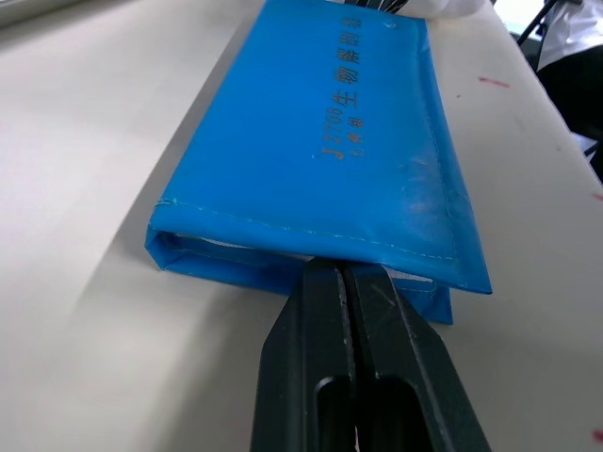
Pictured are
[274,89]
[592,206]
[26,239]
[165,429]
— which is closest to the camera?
[165,429]

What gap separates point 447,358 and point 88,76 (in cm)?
16.3

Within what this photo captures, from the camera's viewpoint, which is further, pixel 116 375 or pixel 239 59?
pixel 239 59

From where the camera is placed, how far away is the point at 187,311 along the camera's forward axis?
93mm

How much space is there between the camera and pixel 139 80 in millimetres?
152

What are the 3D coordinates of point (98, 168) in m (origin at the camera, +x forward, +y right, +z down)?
(0.118, -0.065, -0.018)

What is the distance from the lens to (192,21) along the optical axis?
19.4cm

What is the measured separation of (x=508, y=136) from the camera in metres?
0.182

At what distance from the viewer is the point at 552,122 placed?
0.654 feet

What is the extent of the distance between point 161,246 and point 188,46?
0.402 ft

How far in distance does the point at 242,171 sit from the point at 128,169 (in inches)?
1.81

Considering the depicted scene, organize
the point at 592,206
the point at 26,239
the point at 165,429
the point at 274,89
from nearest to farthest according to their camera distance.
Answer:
the point at 165,429, the point at 26,239, the point at 274,89, the point at 592,206

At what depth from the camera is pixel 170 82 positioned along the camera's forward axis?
154mm

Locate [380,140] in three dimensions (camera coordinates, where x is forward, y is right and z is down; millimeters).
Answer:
(117, 25, -26)

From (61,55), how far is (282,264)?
13.8 cm

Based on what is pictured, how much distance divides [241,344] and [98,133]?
3.60 inches

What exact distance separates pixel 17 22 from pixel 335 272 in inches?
7.23

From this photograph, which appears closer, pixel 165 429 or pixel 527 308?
pixel 165 429

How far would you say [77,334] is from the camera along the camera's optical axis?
85mm

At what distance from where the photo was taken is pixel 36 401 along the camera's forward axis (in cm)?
7.6

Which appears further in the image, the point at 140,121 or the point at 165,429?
the point at 140,121

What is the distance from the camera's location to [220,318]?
3.67 inches

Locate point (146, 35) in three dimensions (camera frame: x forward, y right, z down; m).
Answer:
(0.177, -0.074, -0.092)
